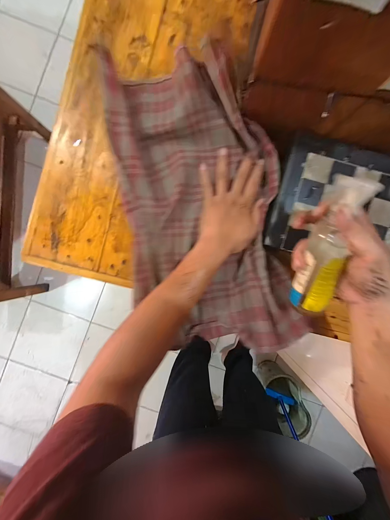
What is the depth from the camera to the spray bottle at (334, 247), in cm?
24.7
